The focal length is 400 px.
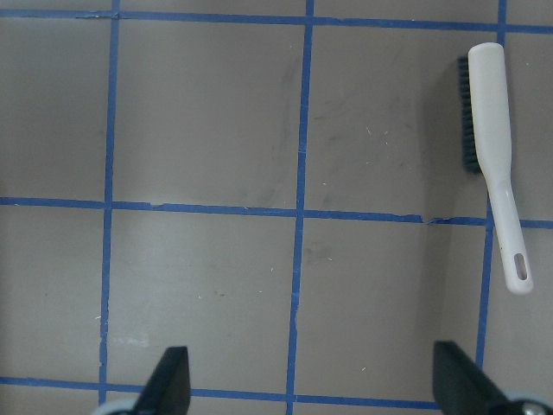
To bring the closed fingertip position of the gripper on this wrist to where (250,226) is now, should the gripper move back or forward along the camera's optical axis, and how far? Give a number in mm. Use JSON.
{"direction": "forward", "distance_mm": 347}

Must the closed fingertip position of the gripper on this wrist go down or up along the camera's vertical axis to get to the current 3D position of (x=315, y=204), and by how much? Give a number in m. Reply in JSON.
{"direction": "up", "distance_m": 0.063}

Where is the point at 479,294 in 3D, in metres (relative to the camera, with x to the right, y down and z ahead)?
(0.253, 0.107, 0.503)

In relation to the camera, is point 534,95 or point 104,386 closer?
point 534,95

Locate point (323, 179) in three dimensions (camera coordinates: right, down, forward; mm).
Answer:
(57, -37, 502)

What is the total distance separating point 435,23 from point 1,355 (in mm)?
698

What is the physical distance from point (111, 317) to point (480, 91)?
522 millimetres

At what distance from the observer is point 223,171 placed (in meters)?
0.51

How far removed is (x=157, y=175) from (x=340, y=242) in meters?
0.25

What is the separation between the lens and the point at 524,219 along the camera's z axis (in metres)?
0.50

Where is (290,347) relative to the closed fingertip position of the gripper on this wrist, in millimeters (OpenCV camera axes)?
(5, 120, 353)

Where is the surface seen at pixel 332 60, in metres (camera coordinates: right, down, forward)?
(0.067, -0.183, 0.494)

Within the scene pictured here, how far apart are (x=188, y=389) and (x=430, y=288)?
0.42m

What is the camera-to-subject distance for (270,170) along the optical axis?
50.3cm

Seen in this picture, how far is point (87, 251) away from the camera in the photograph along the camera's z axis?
515 mm

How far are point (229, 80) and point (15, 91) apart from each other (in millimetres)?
274

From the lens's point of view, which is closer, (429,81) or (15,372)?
(429,81)

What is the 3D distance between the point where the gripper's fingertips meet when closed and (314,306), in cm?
35.7

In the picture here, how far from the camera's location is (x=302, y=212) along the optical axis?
19.86 inches

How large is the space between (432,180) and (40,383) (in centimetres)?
57.2

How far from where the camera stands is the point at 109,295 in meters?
0.52

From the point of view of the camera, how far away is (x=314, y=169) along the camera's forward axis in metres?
0.50

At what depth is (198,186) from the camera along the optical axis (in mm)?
507

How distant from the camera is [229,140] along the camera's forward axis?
19.79 inches

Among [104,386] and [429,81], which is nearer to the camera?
[429,81]
